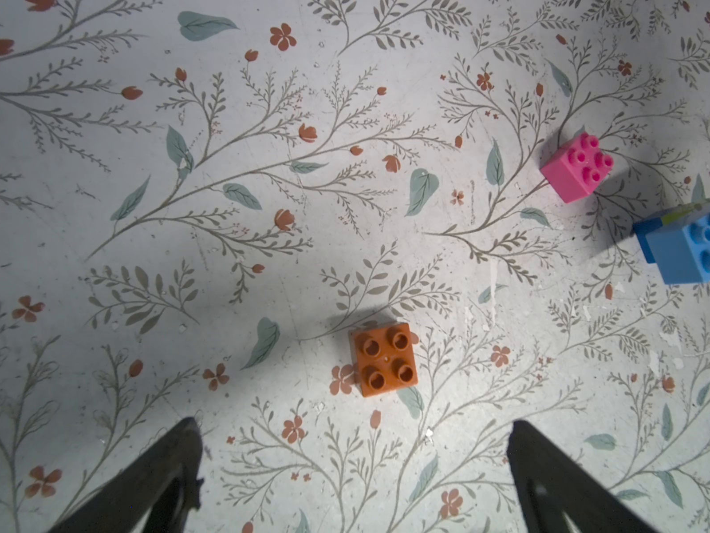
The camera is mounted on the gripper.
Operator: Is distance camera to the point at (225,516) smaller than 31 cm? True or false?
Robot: true
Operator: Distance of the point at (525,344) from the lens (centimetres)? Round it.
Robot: 20 cm
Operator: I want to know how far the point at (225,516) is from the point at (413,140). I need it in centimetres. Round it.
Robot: 23 cm
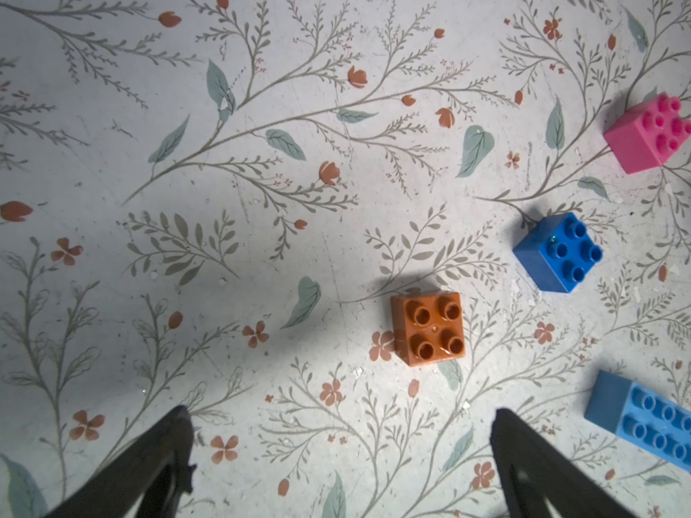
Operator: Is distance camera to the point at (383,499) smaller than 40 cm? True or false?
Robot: true
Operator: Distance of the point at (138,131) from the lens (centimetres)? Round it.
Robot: 14 cm
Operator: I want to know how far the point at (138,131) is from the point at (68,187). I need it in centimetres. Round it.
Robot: 4 cm
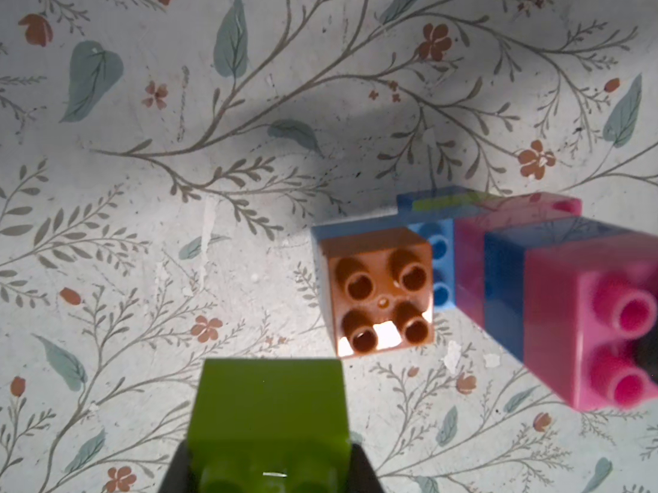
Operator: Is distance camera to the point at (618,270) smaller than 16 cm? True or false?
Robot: true
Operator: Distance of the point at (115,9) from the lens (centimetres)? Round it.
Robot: 15 cm
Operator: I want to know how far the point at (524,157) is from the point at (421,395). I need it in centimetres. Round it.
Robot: 13 cm
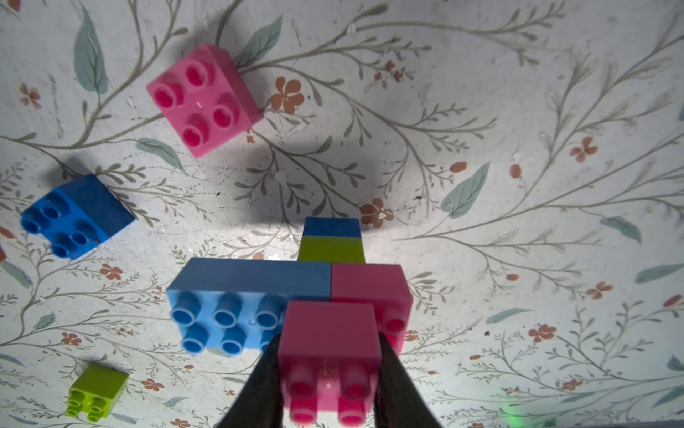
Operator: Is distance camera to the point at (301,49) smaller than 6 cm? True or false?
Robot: false
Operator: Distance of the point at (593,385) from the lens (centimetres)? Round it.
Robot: 21 cm
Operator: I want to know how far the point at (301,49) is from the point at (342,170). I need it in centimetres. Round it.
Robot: 6 cm
